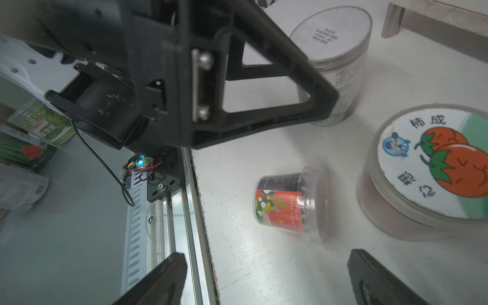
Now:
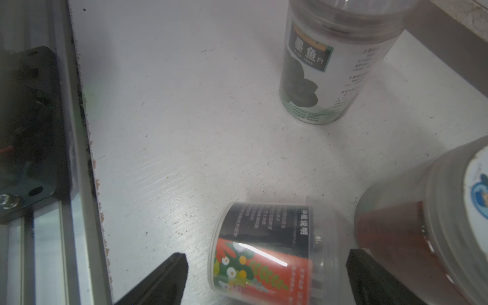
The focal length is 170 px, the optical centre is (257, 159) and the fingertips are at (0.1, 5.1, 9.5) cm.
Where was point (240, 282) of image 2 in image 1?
[267, 209]
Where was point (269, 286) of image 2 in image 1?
[281, 208]
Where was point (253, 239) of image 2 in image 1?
[273, 187]
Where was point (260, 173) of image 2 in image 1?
[286, 161]
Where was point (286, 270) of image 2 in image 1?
[289, 198]
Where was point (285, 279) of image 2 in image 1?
[288, 203]
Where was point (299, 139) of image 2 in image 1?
[315, 137]
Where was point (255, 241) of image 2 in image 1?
[274, 188]
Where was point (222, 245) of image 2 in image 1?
[258, 192]
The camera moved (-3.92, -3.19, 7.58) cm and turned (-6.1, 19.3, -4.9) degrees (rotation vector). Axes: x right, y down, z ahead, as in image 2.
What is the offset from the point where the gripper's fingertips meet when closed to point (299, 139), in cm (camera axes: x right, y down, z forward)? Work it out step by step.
Match in image 1: (315, 137)
Lens distortion: small
With the camera's turn undone = (315, 137) rotated by (6.1, -19.3, 4.9) degrees = (258, 122)
Disparity in x = 258 - 299 = -41 px
Pixels from centre = 258 - 257 = 1 px
Depth = (focal length × move right - pixels from centre × move ahead) / disparity = (170 × (-3.92) - 1 × 7.58) / (-41) = (-666.4 - 7.58) / (-41) = -673.98 / (-41) = 16.4 cm
Right of the camera = (x - centre x) × depth / focal length = (299 - 257) × 16.4 / 170 = 4.1 cm
Down from the camera = (y - centre y) × depth / focal length = (139 - 159) × 16.4 / 170 = -1.9 cm
From the fingertips = (right, down, depth) - fingertips = (4.1, -1.9, 16.4) - (0.1, 5.1, 9.5) = (4.0, -7.0, 6.9) cm
Is that point where the fingertips would close? no
